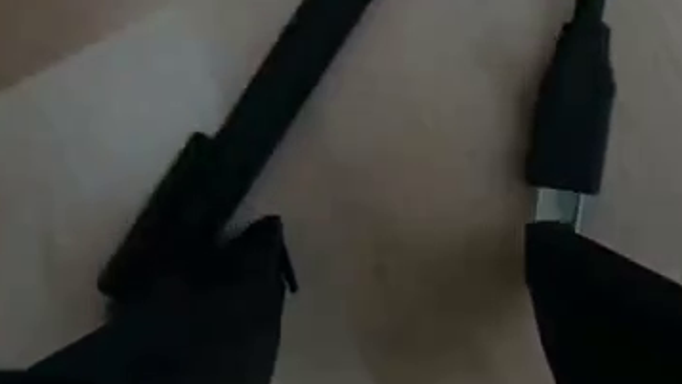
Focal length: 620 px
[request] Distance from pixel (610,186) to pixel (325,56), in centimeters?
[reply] They're about 5.6 centimeters apart.
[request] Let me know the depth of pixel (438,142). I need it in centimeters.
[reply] The depth is 11.2 centimeters.
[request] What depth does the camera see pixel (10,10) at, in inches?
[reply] Roughly 4.3 inches.
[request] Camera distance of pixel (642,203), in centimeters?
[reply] About 11.2 centimeters from the camera.
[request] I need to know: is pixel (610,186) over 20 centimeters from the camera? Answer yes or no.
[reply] No.
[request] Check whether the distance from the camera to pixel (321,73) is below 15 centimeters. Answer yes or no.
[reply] Yes.
